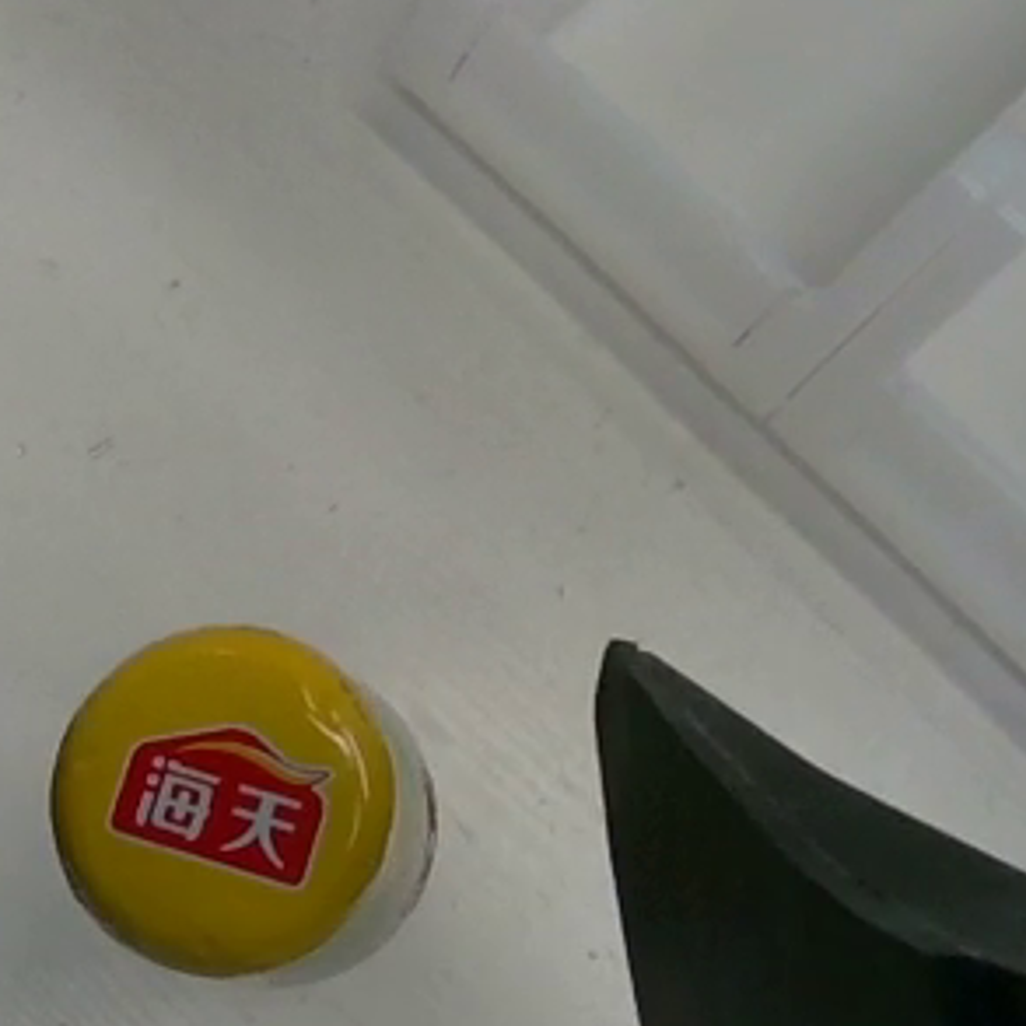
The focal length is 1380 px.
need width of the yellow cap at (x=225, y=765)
3.2 centimeters.
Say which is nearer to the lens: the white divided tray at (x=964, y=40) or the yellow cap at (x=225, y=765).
The yellow cap.
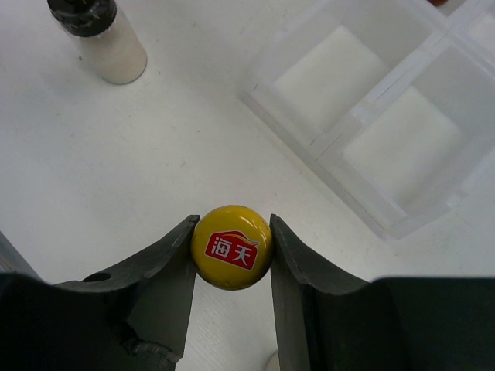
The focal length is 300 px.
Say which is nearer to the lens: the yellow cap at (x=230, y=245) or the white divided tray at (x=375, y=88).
The yellow cap.
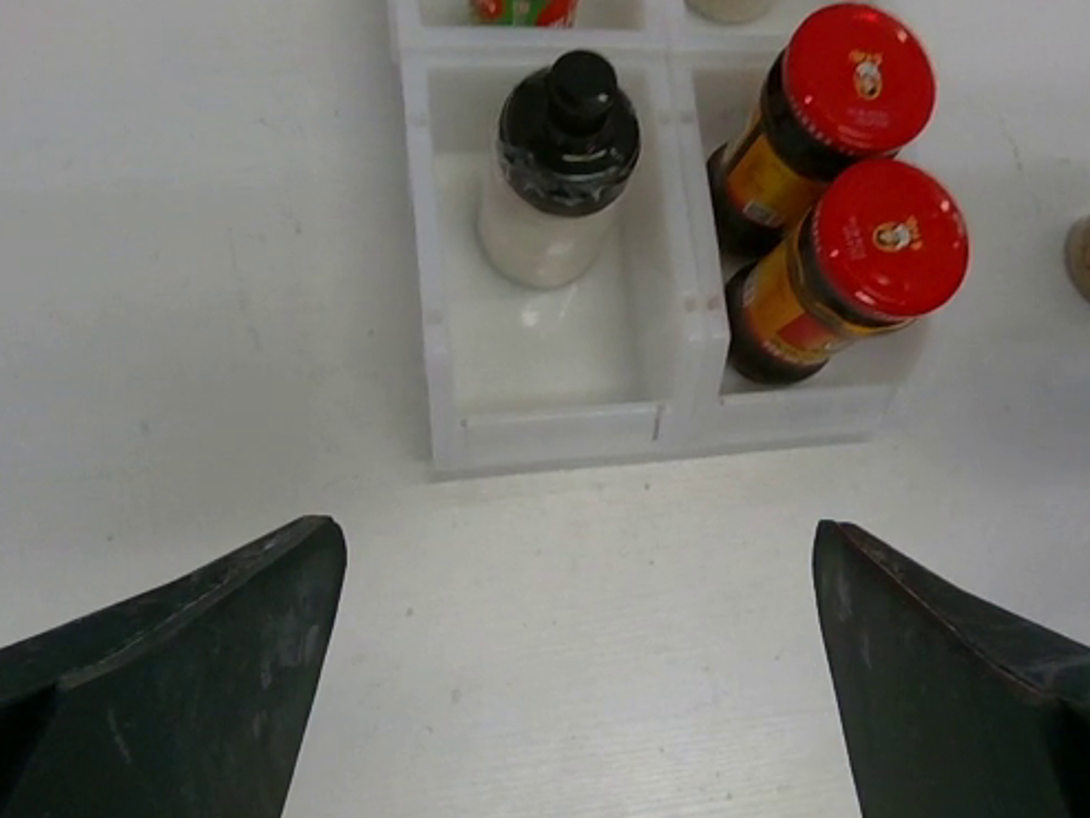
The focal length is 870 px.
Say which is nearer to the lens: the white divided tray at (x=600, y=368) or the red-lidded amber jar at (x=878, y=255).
The red-lidded amber jar.
